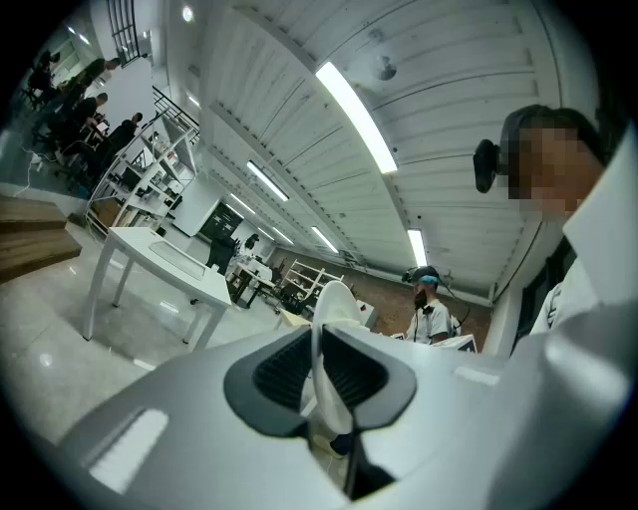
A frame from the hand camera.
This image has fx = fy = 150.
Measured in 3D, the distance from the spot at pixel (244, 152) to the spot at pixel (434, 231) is 401cm.
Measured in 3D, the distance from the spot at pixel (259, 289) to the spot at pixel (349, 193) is 259cm.
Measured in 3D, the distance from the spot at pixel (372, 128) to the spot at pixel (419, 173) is 82cm.
